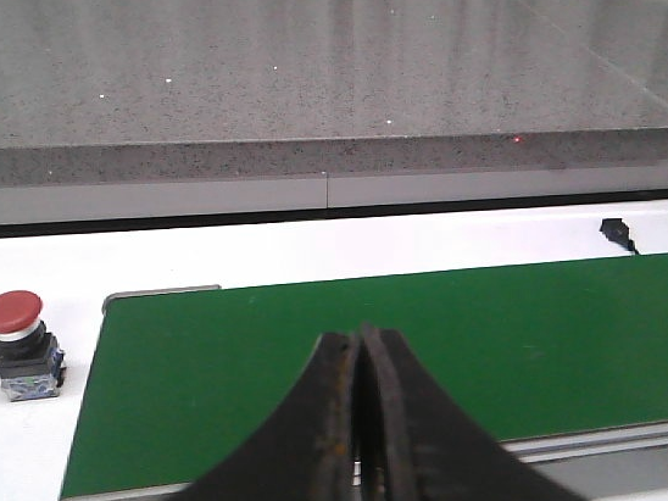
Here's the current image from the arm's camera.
> camera to the spot at <465, 279> longer than camera to the spot at <640, 223>? Answer in JSON.
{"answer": false}
> Which object, the spot at <254, 389> or the spot at <546, 179>, has more distance to the camera? Answer in JSON.
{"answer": "spot at <546, 179>"}
> Depth ordering question: the spot at <28, 419> in front of the spot at <483, 137> relative to the camera? Answer in JSON.
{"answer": true}
> i need the depth for the spot at <600, 129>
(in centimeters) Answer in JSON.
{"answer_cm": 59.6}
